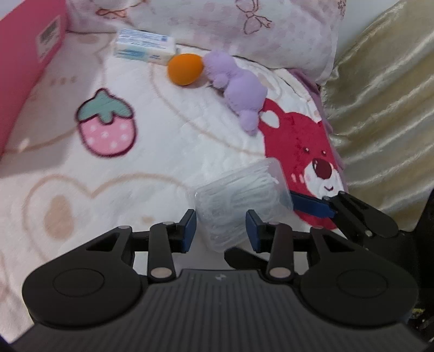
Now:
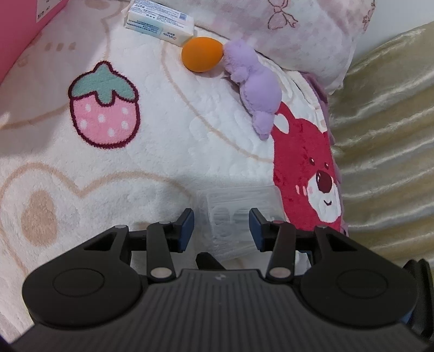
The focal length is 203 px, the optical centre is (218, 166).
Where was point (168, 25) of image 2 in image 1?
[152, 49]
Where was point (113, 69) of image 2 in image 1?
[110, 93]
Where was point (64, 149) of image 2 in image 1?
[76, 161]
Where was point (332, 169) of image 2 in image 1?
[331, 156]
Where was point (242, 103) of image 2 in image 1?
[228, 106]
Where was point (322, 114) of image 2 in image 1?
[314, 105]
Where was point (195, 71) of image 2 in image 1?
[182, 85]
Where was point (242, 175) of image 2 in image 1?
[234, 169]
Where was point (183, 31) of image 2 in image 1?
[166, 51]
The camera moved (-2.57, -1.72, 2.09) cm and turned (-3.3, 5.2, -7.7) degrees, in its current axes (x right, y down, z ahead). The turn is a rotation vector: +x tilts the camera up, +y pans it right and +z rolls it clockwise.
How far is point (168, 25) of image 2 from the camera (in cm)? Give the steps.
Match in image 1: (152, 49)
Lens distortion: too large to triangulate
Depth ≈ 17.0 cm
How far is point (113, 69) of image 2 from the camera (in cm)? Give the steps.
Match in image 1: (110, 93)
Lens distortion: too large to triangulate
Depth ≈ 14.7 cm
